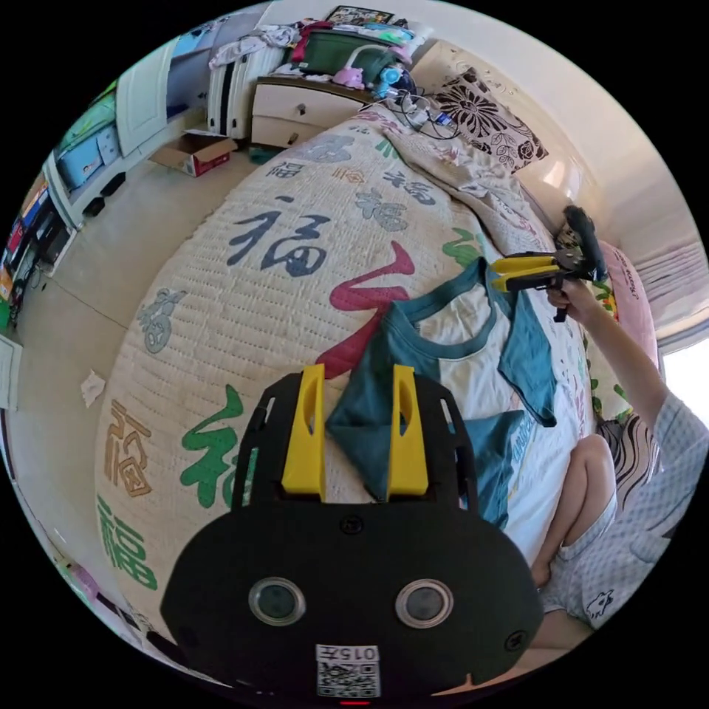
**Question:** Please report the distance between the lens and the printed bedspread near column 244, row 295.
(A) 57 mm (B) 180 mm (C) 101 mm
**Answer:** (B) 180 mm

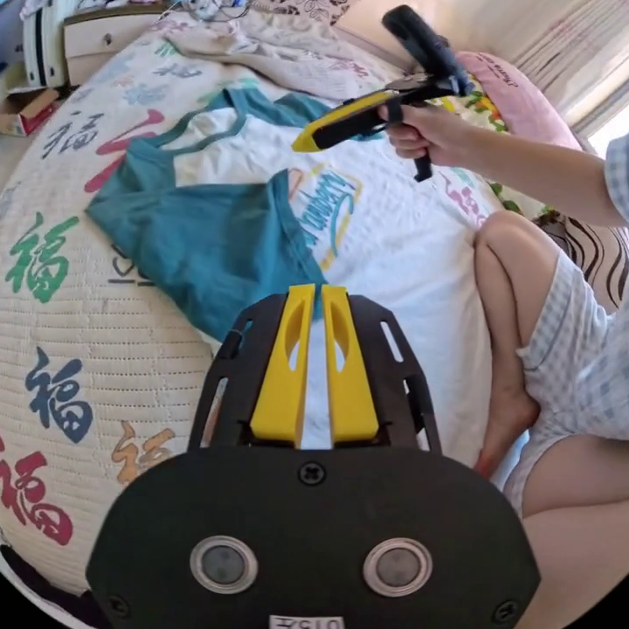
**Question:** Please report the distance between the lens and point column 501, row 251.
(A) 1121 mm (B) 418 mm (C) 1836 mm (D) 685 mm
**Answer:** (B) 418 mm

